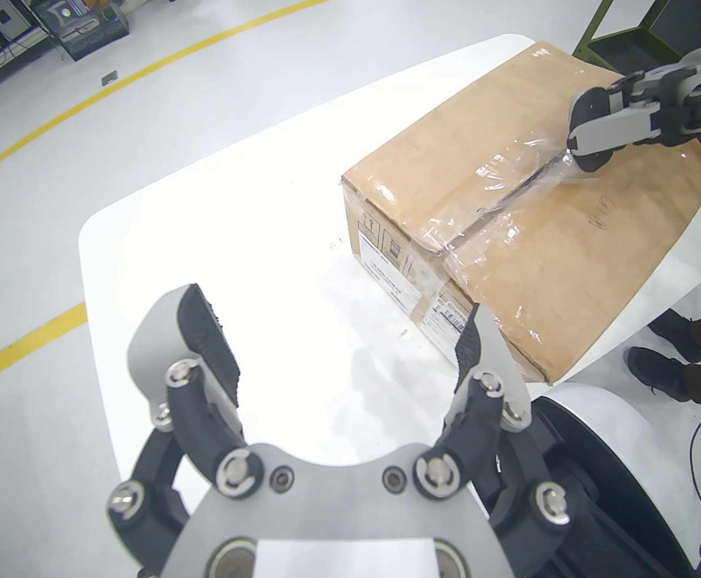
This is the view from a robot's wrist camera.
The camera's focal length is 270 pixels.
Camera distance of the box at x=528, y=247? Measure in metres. It's 0.212 m away.
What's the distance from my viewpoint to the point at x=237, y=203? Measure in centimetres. Roughly 44.7 cm.
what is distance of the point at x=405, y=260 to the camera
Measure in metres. Roughly 0.250 m from the viewpoint.
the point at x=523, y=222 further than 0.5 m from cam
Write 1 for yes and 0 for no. 0
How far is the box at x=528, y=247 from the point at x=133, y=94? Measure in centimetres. Roughly 227.1 cm.
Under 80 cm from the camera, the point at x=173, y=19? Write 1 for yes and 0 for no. 0
